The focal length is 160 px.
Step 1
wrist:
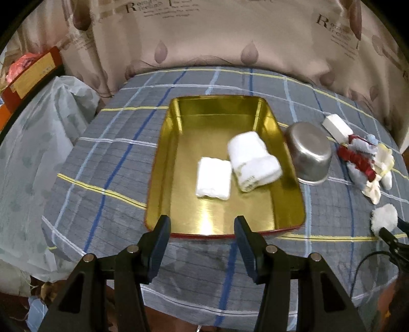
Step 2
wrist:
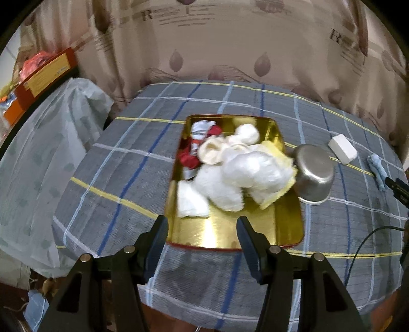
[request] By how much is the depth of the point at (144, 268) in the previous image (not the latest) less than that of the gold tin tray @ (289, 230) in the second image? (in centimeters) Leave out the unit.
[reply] 12.1
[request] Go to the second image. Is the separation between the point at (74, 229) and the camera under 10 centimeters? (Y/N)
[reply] N.
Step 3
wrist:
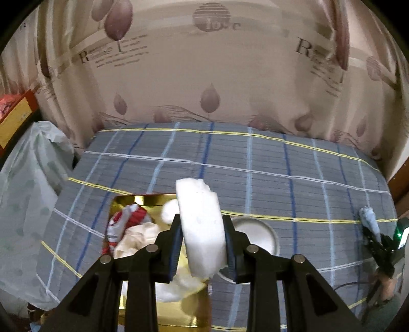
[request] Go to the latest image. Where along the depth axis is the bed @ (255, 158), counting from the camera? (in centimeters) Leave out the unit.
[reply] 36.8
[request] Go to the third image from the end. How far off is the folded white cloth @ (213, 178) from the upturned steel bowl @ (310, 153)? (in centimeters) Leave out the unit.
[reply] 15.5
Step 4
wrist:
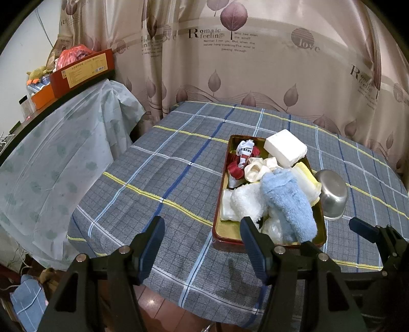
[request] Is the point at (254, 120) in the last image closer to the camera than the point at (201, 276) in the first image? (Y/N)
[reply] N.
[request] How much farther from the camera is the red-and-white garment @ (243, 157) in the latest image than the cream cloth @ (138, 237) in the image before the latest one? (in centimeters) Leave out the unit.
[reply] 4.0
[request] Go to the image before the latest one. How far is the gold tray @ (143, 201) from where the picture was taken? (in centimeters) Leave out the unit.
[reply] 28.9
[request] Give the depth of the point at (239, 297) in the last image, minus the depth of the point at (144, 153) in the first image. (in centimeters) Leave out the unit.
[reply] -10.0
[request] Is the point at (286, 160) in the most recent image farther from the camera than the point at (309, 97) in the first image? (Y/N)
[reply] N.
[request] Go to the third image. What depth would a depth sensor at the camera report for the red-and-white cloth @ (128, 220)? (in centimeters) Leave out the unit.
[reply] 23.9
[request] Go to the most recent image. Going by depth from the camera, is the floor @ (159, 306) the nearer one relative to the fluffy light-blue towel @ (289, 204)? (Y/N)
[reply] N.
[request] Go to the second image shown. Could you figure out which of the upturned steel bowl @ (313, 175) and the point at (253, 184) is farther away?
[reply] upturned steel bowl @ (313, 175)
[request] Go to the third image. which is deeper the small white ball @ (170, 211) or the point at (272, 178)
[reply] point at (272, 178)
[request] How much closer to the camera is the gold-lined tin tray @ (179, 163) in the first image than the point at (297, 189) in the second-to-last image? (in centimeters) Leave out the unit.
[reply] 7.0
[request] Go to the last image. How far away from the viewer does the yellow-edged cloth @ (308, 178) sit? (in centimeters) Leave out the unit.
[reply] 21.0
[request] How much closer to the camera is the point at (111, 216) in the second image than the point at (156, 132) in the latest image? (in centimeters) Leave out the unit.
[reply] 21.5
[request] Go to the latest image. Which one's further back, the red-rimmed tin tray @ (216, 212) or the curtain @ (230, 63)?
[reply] curtain
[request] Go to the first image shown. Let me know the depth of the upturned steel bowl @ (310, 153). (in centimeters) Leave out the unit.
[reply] 19.5
